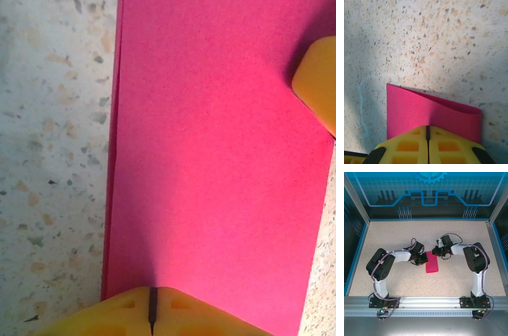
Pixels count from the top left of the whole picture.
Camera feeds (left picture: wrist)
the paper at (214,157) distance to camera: 8.8 cm
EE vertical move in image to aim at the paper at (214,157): up
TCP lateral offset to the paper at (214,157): 1.7 cm to the right
